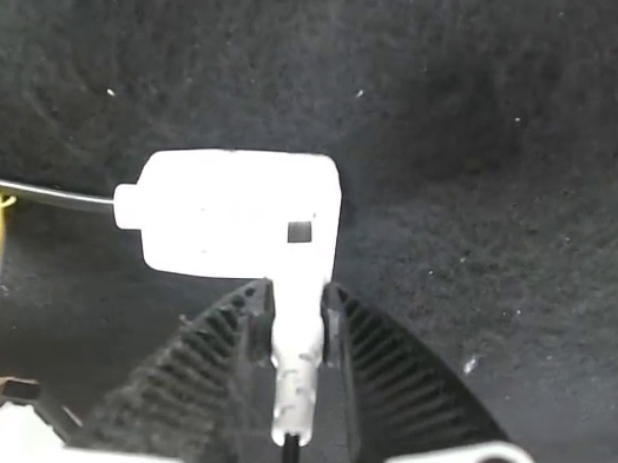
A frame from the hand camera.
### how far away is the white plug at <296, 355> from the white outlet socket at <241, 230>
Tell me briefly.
Somewhere around 3.4 cm.

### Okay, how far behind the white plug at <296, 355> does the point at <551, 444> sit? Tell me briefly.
11.7 cm.

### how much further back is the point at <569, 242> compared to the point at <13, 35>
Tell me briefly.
The gap is 3.9 cm.

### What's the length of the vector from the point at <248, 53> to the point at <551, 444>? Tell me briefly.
Somewhere around 21.7 cm.

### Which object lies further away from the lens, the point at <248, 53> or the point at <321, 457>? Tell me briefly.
the point at <321, 457>

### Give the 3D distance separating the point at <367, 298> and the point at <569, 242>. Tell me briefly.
6.3 cm or so.

